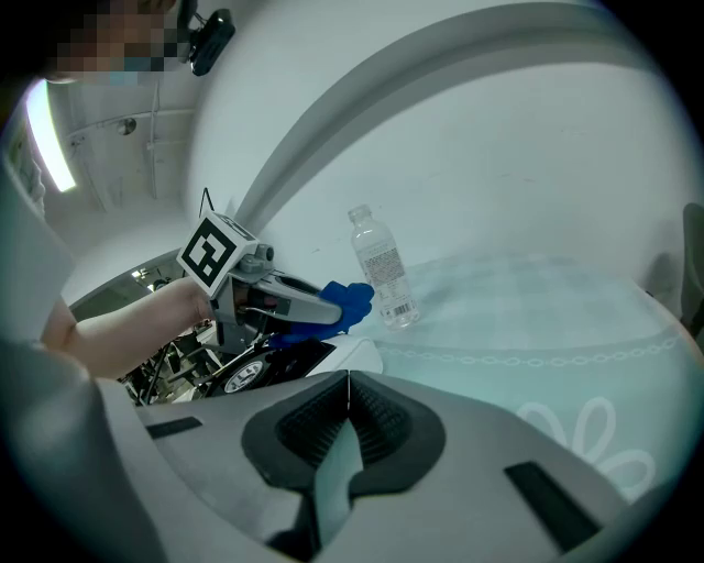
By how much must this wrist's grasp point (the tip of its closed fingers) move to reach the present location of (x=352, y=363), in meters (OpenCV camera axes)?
(0.007, 0.028, 0.060)

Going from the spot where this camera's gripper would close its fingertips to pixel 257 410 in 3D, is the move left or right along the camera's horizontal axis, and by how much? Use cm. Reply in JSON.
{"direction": "left", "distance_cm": 3.0}

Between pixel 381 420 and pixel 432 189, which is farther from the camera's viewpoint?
pixel 432 189

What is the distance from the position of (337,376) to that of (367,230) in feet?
0.760

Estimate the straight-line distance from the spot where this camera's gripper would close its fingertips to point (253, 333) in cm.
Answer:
13.7

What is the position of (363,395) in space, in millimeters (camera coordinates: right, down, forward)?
(6, 62, 85)

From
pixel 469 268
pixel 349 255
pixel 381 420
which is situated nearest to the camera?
pixel 381 420

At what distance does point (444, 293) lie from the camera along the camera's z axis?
0.349m

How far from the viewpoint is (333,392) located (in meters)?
0.085

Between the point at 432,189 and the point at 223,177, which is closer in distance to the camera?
the point at 432,189

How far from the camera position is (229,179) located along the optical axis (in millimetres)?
855

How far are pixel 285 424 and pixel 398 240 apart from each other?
2.263 ft

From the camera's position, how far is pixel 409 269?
24.53 inches

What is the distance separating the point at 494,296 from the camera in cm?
24.8

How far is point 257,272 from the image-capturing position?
174mm

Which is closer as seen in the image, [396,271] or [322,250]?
[396,271]

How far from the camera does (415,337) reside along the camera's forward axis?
264 mm

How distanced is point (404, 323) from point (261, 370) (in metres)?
0.249

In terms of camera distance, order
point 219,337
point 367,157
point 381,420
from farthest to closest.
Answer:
point 367,157
point 219,337
point 381,420

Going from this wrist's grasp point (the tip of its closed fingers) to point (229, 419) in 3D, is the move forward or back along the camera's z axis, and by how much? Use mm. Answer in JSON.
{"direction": "back", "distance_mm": 65}

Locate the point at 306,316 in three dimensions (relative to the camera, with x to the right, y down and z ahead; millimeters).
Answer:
(-51, 32, 177)

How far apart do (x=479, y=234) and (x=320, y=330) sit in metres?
0.607

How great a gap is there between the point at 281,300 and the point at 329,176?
741 mm

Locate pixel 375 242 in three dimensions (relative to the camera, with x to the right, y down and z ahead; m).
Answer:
(0.038, -0.073, 0.264)

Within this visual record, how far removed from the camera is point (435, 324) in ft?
0.876

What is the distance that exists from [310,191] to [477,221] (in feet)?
2.492

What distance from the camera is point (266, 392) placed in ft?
0.219
